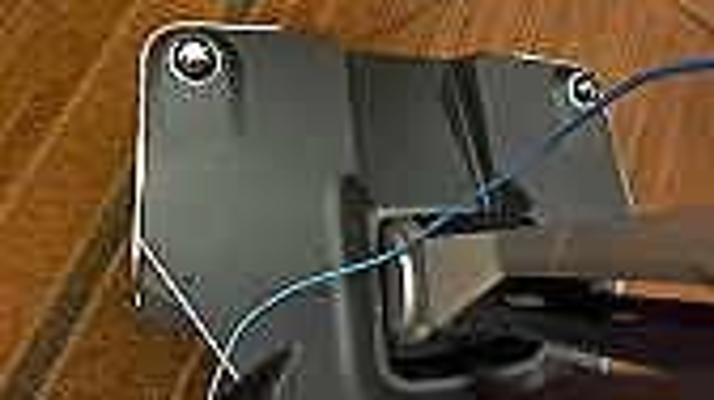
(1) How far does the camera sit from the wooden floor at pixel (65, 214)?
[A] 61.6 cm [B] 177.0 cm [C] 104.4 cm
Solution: A
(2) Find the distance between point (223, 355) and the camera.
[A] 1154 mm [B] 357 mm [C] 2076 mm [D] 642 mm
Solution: B
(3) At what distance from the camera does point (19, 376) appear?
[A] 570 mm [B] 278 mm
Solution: A
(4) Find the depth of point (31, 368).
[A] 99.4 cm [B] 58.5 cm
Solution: B
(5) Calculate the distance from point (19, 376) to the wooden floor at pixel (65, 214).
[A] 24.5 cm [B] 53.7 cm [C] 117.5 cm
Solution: A
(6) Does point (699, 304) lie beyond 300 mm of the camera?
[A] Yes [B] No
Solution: B
